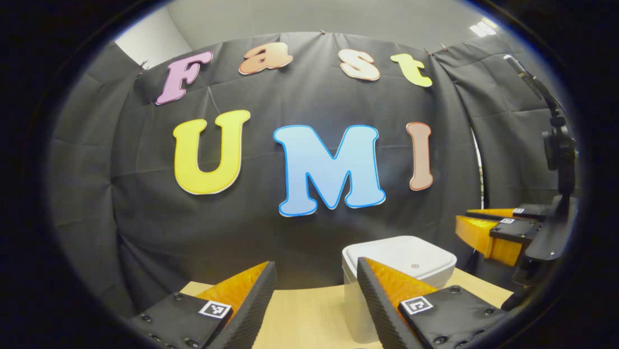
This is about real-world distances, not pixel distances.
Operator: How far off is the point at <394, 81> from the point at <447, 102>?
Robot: 37.7 centimeters
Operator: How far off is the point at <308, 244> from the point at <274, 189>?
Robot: 25.3 centimeters
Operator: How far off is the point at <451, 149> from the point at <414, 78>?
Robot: 48.2 centimeters
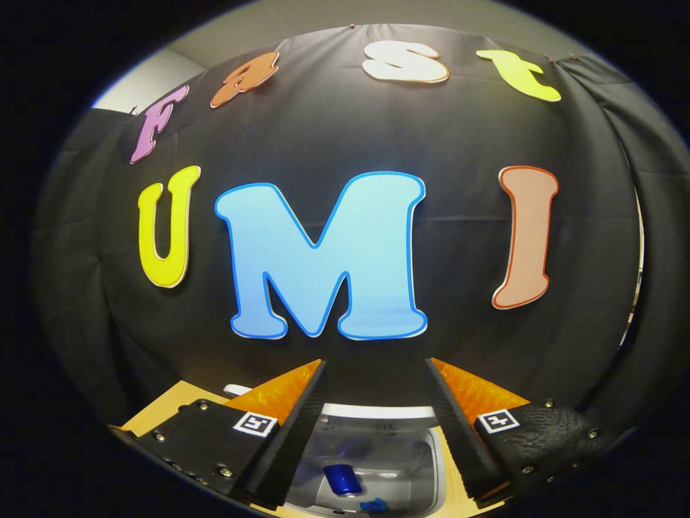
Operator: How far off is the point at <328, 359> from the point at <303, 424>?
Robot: 32.9 centimeters
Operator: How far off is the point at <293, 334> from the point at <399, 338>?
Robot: 18.7 centimeters
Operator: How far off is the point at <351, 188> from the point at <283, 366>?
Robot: 39.7 centimeters
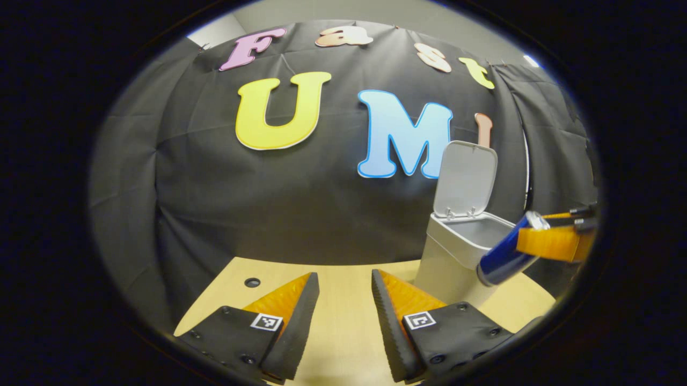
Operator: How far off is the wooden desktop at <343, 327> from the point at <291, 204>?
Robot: 45.1 centimeters
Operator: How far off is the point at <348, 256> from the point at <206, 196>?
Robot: 60.6 centimeters
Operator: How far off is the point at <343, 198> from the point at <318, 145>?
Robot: 21.0 centimeters
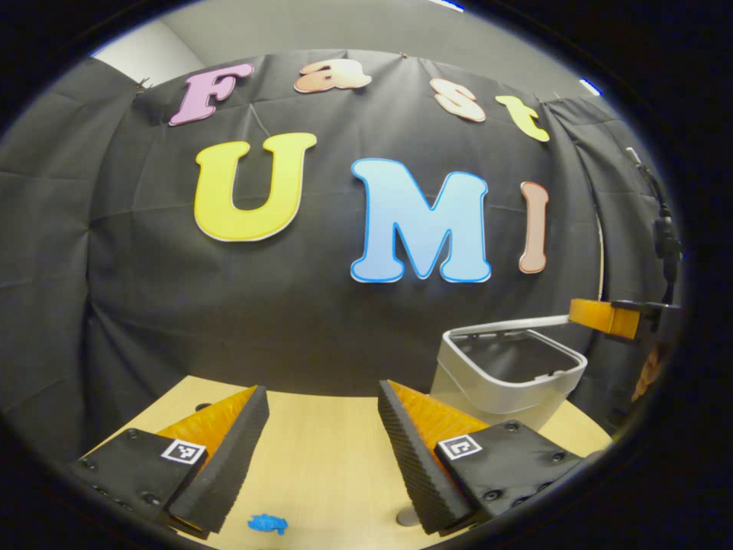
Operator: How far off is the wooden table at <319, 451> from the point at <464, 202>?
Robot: 76.4 centimeters
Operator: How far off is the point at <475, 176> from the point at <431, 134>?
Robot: 18.6 centimeters
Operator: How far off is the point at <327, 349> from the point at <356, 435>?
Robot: 26.0 centimeters
